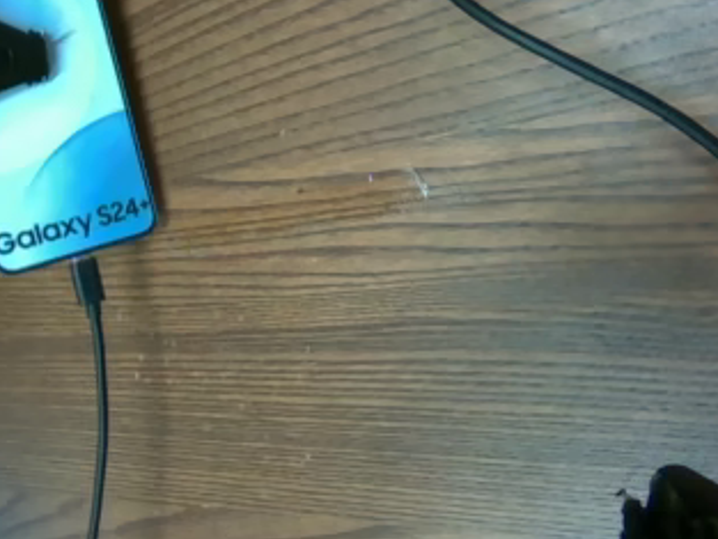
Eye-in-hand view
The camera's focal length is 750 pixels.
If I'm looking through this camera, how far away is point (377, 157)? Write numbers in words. thirty centimetres
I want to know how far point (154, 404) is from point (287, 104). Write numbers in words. seventeen centimetres
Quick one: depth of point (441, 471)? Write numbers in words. thirty-two centimetres
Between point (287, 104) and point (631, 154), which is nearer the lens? point (631, 154)
